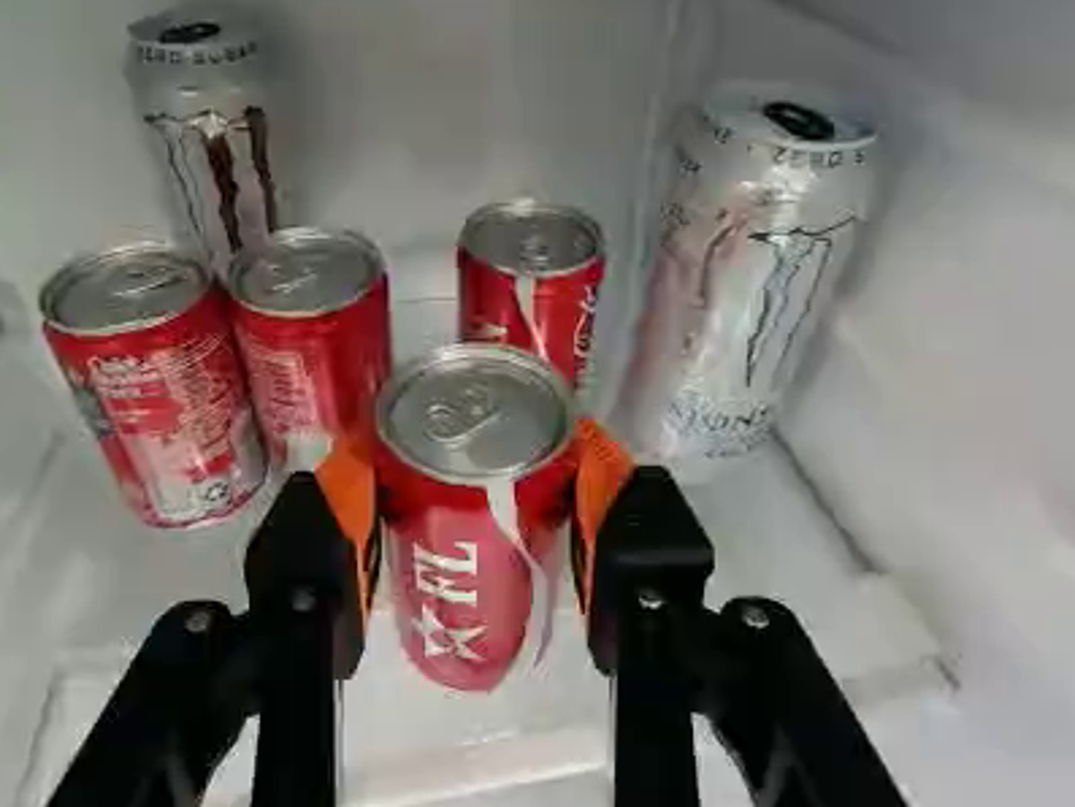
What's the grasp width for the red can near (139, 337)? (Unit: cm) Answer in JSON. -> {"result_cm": 5.2}
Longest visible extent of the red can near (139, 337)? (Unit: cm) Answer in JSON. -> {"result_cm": 10.6}
